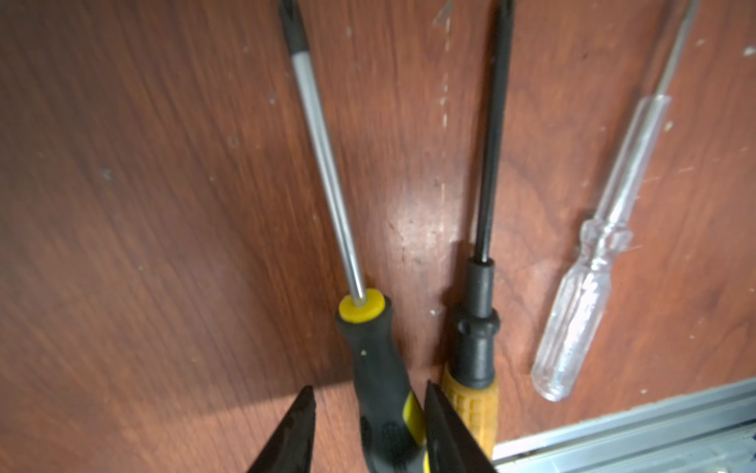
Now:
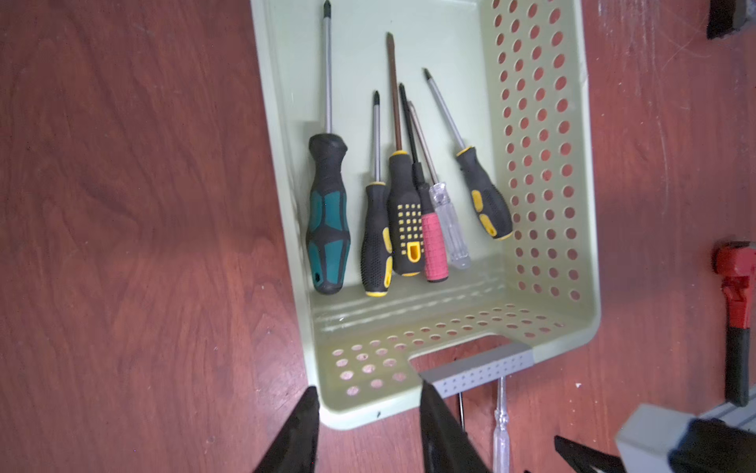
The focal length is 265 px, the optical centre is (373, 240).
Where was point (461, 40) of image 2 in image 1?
out of view
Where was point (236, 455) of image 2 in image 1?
out of view
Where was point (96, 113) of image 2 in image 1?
out of view
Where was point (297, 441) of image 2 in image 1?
on the gripper
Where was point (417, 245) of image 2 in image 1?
out of view
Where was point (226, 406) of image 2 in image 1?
out of view
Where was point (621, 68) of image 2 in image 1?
out of view
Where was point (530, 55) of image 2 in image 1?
out of view
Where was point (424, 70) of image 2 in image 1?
out of view
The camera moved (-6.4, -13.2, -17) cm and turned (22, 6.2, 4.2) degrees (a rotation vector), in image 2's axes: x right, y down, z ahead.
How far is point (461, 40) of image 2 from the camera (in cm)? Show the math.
Match in image 1: out of view, so can't triangulate
Depth by eye ≈ 24.9 cm
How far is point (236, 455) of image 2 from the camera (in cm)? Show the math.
Match in image 1: out of view, so can't triangulate
Depth by eye ≈ 20.2 cm
